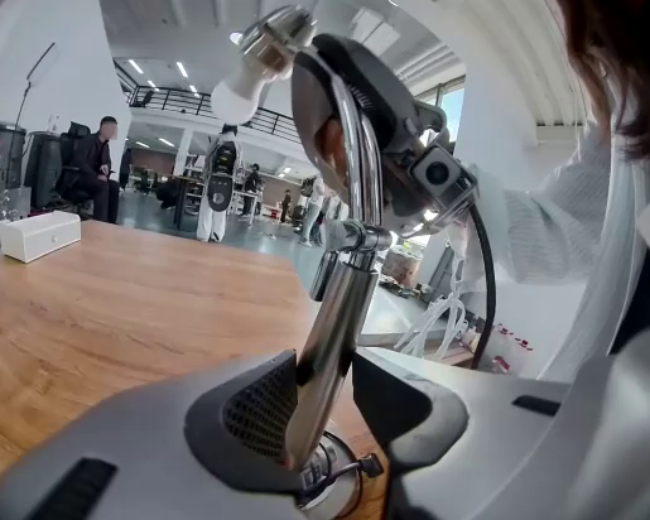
Query: farther from camera: point (x=192, y=345) than point (x=236, y=255)? Return JSON.
Result: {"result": false}
Query: farther from camera: point (x=462, y=125) than point (x=200, y=248)? Return JSON.
Result: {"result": true}
Query: farther from camera: point (x=197, y=280) than point (x=456, y=125)? Return JSON.
Result: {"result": false}
Query: What's the camera's distance to point (x=200, y=112) in inches? Return JSON.
Result: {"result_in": 177.5}
Query: Compute the norm of the vector from point (x=197, y=280) to point (x=192, y=345). (in inches) Return JSON.
Result: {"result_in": 9.8}
Query: Length of the straight line joining point (x=462, y=125) and point (x=456, y=125) in inches? Return JSON.
Result: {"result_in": 28.3}
Query: How far is point (x=200, y=112) to point (x=200, y=248) in inches? Return JSON.
Result: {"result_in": 273.5}
